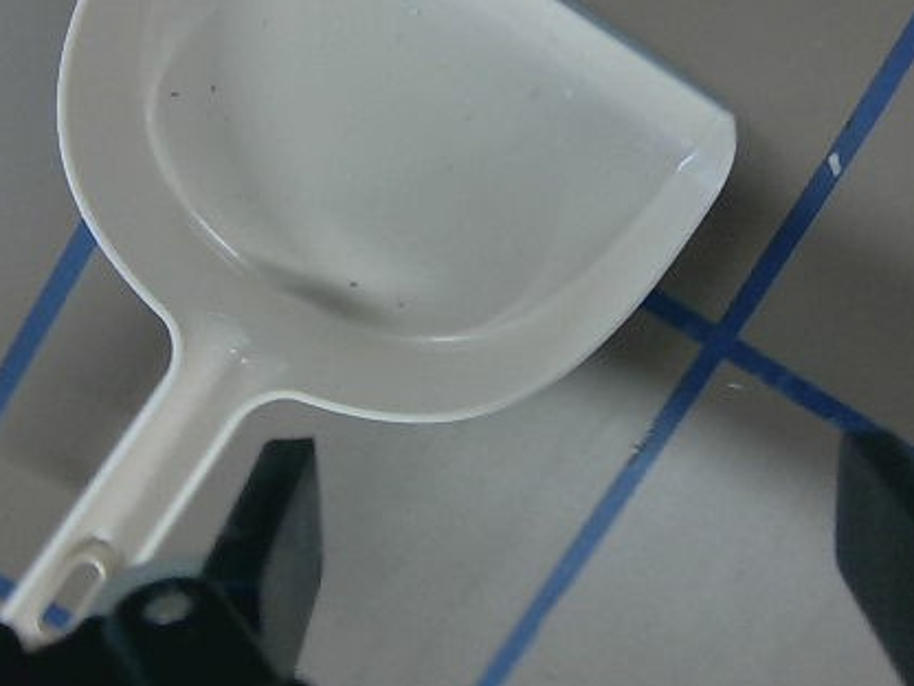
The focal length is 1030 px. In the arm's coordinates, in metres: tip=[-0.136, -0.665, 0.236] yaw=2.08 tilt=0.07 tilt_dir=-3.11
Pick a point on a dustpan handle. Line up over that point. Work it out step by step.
Dustpan handle: pixel (212, 385)
Where the gripper would land: (530, 215)
Gap right in the image ≈ -0.112 m
Gap up in the image ≈ -0.052 m
Image right, in the arm's axes = (cos(yaw), sin(yaw)) = (cos(2.08), sin(2.08)) = (-0.487, 0.873)
Image up, in the arm's axes = (-sin(yaw), cos(yaw)) = (-0.873, -0.487)
Move = gap right × image right + gap up × image up = -0.112 × (-0.487, 0.873) + (-0.052) × (-0.873, -0.487) = (0.100, -0.072) m
New position = tip + move = (-0.136, -0.665) + (0.100, -0.072) = (-0.036, -0.737) m
Distance to move = √(0.100² + (-0.072)²) = 0.123 m
Lined up before the move (within 0.02 m)? 0.123 ≥ 0.02, so no
